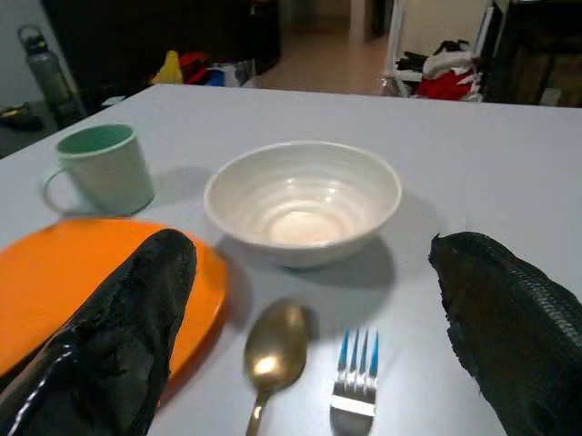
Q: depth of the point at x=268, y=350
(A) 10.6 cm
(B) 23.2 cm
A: B
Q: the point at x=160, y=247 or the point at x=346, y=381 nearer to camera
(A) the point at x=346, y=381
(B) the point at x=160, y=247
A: B
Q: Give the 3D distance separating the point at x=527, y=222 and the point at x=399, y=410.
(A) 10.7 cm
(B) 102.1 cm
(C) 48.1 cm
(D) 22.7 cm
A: D
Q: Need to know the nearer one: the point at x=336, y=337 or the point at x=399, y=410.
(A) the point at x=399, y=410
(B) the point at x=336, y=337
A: A
